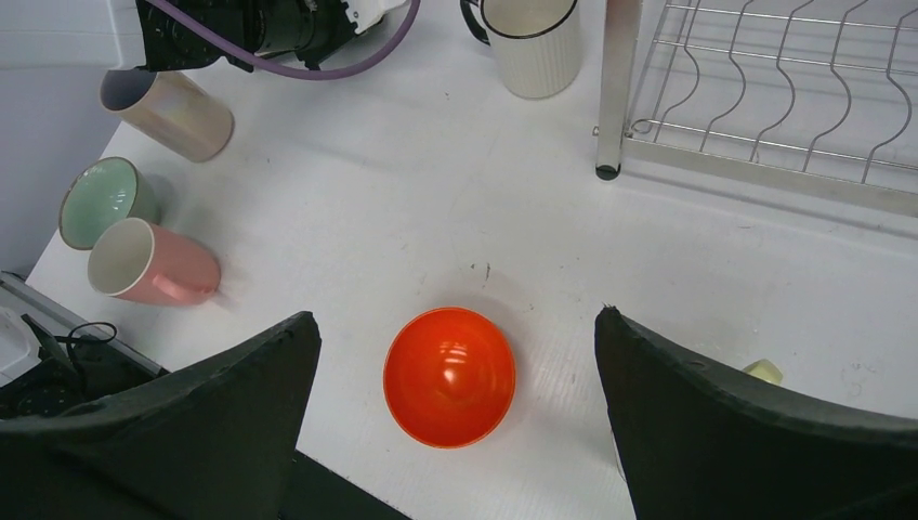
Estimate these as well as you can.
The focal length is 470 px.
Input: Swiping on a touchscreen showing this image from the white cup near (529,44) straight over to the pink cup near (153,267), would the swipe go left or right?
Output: left
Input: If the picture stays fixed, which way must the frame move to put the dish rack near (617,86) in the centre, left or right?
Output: right
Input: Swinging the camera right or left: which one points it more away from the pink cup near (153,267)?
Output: right
